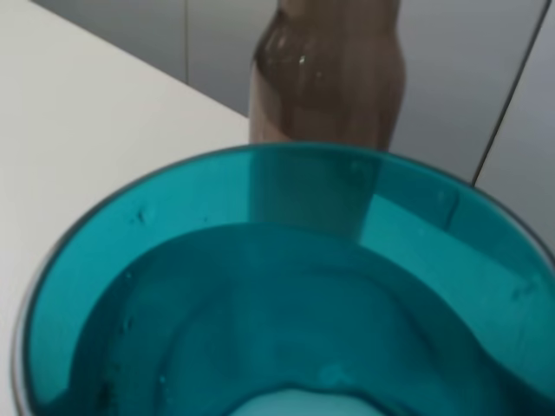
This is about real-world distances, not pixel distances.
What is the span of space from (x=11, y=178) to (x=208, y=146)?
0.138 metres

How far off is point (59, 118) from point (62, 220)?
0.118m

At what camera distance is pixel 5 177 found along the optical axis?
0.361 meters

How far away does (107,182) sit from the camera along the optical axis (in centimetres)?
36.5

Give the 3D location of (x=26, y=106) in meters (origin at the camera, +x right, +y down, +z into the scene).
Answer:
(-0.202, -0.082, 0.426)

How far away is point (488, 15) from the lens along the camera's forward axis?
424 mm

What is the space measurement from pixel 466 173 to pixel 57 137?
1.193 ft

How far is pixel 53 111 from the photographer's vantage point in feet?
1.390

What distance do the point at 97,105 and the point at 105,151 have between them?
64mm

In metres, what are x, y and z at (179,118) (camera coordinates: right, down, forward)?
(-0.082, -0.074, 0.430)

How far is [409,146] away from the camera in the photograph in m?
0.535

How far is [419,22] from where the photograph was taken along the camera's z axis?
1.518 ft

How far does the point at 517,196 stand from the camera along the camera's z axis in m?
0.490

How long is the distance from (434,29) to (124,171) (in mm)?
286

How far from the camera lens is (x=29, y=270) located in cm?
30.5

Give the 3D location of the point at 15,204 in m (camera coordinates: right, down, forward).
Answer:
(-0.169, -0.003, 0.342)

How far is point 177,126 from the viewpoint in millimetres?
422

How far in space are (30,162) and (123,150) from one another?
0.063 m
